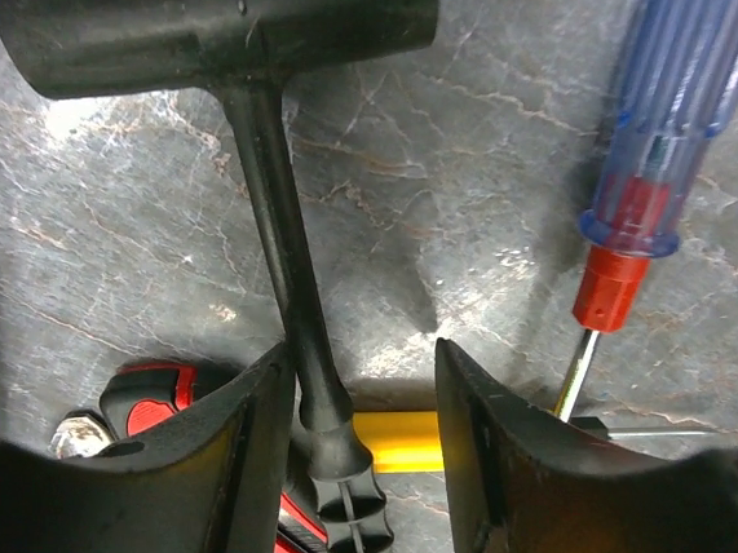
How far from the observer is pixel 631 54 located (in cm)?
11.3

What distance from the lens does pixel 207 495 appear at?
0.07m

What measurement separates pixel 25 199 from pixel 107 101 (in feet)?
0.11

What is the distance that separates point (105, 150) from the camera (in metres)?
0.11

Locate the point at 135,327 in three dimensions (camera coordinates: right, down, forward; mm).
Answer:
(-65, 14, 140)

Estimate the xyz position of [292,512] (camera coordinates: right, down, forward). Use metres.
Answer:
(-0.026, 0.079, 0.167)

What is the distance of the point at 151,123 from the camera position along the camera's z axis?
0.11 m

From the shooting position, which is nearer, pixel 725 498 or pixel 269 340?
pixel 725 498

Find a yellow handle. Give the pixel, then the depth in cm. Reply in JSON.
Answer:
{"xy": [396, 441], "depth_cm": 15.8}

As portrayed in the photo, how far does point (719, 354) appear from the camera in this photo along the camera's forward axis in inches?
7.02

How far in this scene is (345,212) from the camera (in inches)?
5.10

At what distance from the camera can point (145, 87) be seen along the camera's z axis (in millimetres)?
90

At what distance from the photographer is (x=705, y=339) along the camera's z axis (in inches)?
6.80

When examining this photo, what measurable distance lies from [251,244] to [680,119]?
103mm

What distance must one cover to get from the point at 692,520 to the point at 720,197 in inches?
5.34

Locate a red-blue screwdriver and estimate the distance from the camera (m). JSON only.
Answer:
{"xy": [654, 146], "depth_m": 0.112}

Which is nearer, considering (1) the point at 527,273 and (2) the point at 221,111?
(2) the point at 221,111

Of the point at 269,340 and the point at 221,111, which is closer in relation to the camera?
the point at 221,111

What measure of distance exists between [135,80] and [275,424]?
7.6cm
